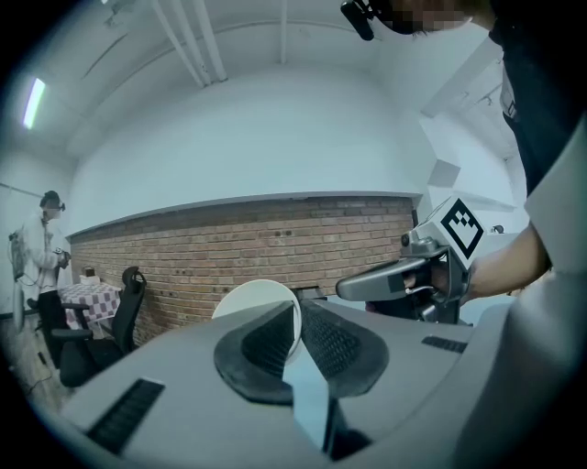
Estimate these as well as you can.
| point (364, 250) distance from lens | 0.91 m. |
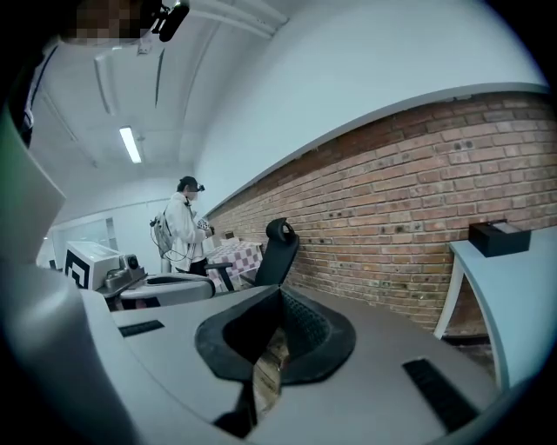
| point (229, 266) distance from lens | 1.05 m. |
